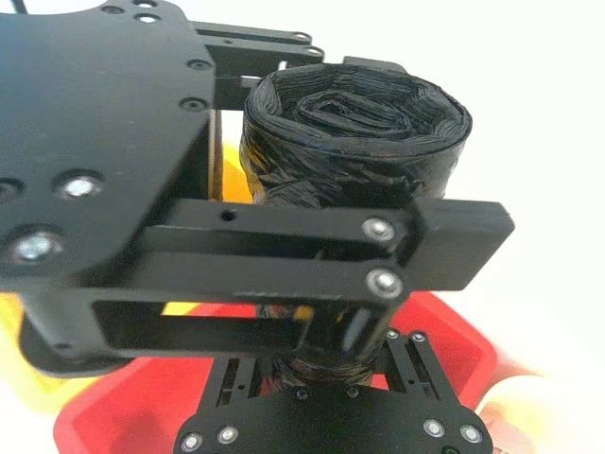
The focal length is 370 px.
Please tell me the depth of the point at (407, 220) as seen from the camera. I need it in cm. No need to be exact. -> 7
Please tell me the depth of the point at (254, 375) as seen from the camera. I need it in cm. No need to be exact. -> 12
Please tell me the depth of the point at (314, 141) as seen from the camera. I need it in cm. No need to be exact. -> 8
